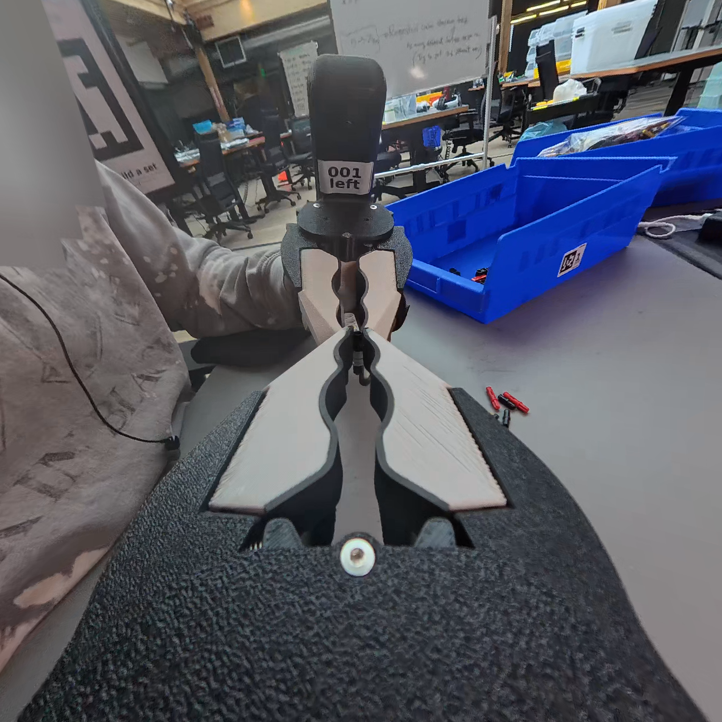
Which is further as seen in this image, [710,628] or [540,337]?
[540,337]

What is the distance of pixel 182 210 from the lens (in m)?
3.325

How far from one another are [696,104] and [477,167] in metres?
3.137

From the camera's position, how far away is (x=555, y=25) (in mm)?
3515

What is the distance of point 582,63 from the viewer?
3.090 metres

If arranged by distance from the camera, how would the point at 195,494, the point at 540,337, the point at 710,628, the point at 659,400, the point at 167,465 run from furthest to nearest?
the point at 540,337 → the point at 167,465 → the point at 659,400 → the point at 710,628 → the point at 195,494

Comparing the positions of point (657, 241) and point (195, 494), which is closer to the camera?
point (195, 494)

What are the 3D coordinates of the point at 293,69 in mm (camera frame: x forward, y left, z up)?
(1890, 413, 1804)

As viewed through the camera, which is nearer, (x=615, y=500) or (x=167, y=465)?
(x=615, y=500)

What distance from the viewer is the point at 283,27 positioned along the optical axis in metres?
4.955

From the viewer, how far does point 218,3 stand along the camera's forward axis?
490.7 cm

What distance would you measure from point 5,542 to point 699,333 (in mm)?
538

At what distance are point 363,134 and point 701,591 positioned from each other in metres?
0.309

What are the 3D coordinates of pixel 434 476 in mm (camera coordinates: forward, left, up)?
(70, -17, -27)

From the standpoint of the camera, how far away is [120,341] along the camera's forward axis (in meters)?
0.274

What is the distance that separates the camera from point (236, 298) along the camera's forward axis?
0.350 meters

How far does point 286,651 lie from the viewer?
1.63 inches

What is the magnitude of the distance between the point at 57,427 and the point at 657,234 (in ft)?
2.279

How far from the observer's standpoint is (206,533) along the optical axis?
5.9 cm

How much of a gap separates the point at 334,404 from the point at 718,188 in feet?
2.370

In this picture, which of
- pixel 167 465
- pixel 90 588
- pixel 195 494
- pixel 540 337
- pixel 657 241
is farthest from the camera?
pixel 657 241

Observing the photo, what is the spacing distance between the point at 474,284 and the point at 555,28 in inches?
212.02

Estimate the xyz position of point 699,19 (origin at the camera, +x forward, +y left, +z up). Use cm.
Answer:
(395.1, -440.5, 442.9)
